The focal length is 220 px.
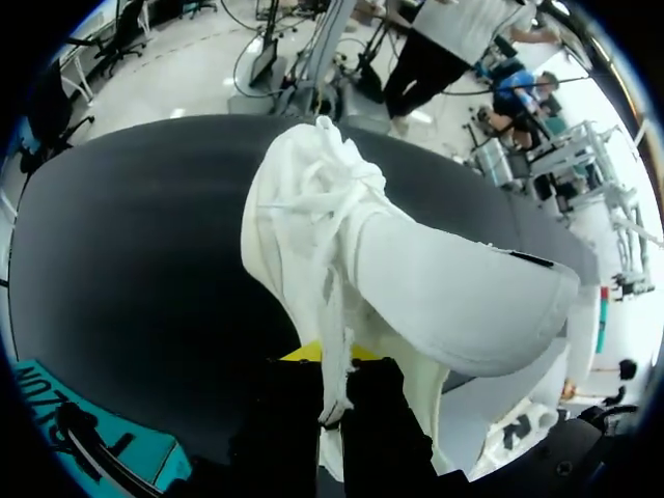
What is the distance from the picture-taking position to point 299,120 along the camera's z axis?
9.63 inches

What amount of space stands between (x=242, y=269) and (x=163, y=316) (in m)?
0.100

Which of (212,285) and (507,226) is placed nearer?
(212,285)

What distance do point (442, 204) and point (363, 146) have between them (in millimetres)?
138

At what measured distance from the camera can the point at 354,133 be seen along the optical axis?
10.34 inches

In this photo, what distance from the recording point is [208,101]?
0.970m

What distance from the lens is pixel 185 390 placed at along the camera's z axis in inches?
5.96

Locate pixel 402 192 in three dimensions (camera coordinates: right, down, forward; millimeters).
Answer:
(87, -80, 263)

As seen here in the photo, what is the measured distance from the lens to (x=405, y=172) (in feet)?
0.893

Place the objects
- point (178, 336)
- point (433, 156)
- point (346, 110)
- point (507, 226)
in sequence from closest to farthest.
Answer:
point (178, 336), point (433, 156), point (507, 226), point (346, 110)

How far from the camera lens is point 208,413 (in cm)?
15.3

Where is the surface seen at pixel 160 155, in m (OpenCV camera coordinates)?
(-0.214, -0.124, 0.186)

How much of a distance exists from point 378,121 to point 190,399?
1108mm

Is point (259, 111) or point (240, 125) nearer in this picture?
point (240, 125)

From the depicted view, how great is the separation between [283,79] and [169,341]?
110.7 centimetres

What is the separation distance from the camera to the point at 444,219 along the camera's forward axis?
0.906 ft

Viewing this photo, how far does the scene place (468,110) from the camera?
71.15 inches
